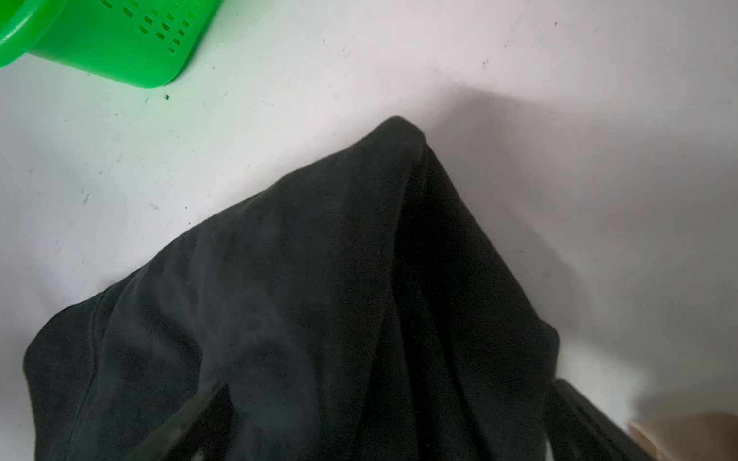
**In this picture, how far from the camera is the spot at pixel (x=123, y=89) in mm?**
296 millimeters

**What's the distance to the spot at pixel (x=644, y=152) from the camera position in mm?**
138 millimeters

**Check whether the spot at pixel (x=194, y=426) lies at a greater depth than the spot at pixel (x=511, y=290). (yes/no)**
no

**Identify the one closer to the camera: the spot at pixel (x=25, y=44) or the spot at pixel (x=711, y=24).**
the spot at pixel (x=711, y=24)

**If you measured straight from the spot at pixel (x=147, y=78) to the spot at pixel (x=123, y=89) with a ruler, what would you get in mm?**
67 millimeters

**Along the viewing direction, how far away is the spot at pixel (x=147, y=78) in mm?**
252 millimeters

